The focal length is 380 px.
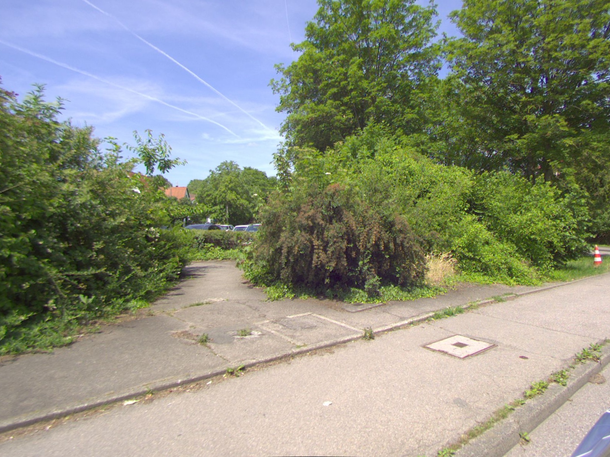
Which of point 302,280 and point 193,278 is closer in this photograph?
point 302,280

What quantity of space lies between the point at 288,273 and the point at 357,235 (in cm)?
128

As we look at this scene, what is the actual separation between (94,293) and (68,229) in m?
0.96

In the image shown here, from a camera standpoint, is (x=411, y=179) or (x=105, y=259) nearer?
(x=105, y=259)

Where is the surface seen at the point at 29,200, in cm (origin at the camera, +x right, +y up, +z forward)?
(-366, 37, 513)

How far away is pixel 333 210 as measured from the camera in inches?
242

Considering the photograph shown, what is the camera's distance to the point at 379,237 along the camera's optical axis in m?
6.48

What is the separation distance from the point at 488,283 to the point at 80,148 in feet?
26.3

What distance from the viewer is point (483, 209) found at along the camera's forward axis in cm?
1183

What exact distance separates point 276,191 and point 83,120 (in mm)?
3589

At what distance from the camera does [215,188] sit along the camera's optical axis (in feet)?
255

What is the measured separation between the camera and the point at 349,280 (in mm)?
6675

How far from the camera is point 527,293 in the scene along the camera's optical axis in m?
7.27

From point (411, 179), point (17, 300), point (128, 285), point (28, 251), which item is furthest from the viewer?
point (411, 179)

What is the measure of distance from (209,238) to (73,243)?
10.0 metres

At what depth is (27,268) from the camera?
4.70m

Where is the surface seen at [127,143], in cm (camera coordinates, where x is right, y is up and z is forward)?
(-479, 222, 1035)

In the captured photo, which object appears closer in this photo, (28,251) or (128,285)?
(28,251)

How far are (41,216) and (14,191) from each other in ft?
1.44

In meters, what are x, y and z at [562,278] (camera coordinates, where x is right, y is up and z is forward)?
(6.53, -1.23, 9.43)

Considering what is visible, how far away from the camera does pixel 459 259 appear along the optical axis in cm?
932

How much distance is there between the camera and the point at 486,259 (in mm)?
8652

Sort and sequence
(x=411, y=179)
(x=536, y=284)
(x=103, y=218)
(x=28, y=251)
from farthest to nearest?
(x=411, y=179), (x=536, y=284), (x=103, y=218), (x=28, y=251)
